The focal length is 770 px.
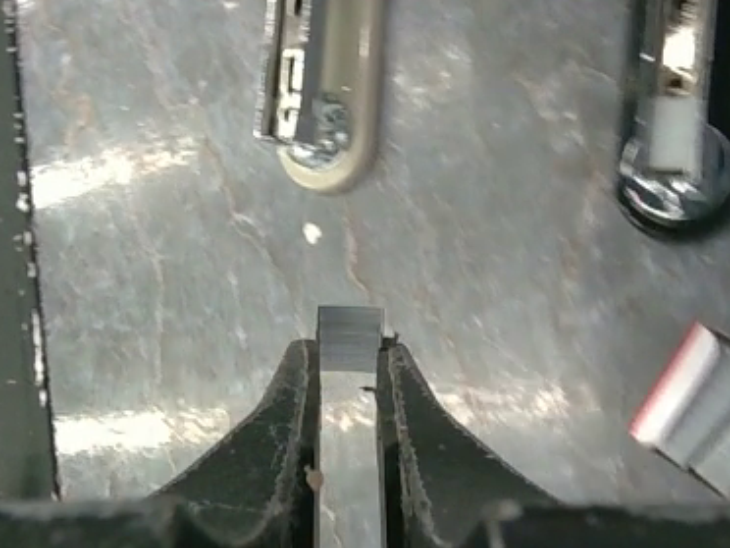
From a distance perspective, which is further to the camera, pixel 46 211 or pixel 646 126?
pixel 46 211

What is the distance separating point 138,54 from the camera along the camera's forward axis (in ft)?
1.068

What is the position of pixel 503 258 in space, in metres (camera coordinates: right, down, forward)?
(0.045, -0.005, 0.253)

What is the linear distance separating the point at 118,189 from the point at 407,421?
0.260m

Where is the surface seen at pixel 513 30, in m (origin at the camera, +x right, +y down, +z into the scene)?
(0.048, -0.080, 0.250)

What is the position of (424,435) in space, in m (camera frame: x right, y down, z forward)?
(0.008, 0.021, 0.099)

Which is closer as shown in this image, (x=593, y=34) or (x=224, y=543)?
(x=224, y=543)

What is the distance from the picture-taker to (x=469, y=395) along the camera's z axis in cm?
25.9

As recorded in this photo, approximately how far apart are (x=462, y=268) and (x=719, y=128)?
90mm

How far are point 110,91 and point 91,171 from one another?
3.6 centimetres

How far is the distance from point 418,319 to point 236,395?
85mm

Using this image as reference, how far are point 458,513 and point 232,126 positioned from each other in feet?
0.820

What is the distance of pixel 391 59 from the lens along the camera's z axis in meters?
0.270

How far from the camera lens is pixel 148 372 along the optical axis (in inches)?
12.79

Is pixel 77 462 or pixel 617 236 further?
pixel 77 462

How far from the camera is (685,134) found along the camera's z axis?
0.200 m

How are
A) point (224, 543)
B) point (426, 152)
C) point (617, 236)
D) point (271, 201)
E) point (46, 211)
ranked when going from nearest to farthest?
point (224, 543) → point (617, 236) → point (426, 152) → point (271, 201) → point (46, 211)

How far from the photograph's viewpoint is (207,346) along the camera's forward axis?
31.0 centimetres

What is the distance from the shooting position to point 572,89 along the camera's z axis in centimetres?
24.2

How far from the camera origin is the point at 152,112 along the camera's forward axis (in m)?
0.322

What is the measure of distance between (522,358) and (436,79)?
0.099 metres

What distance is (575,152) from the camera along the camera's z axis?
241 mm

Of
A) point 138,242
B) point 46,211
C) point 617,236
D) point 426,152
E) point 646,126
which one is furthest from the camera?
point 46,211
